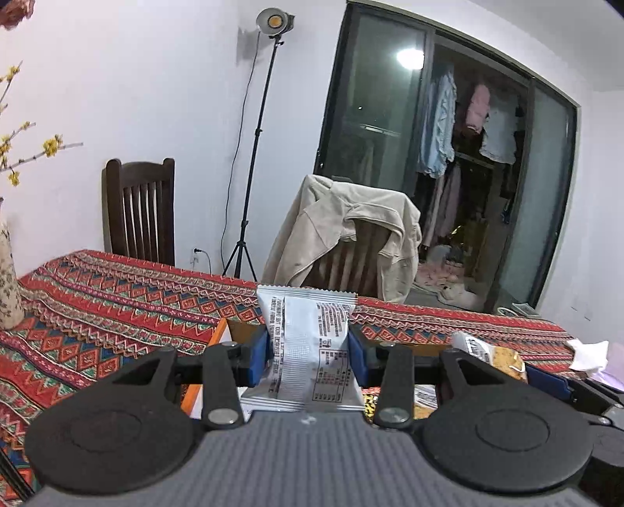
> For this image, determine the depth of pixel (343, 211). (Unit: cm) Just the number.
111.8
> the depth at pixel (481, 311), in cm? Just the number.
247.0
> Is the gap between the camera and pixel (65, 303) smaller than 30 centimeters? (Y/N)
N
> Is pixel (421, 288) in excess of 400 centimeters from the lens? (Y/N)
N
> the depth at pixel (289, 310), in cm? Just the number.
14.0
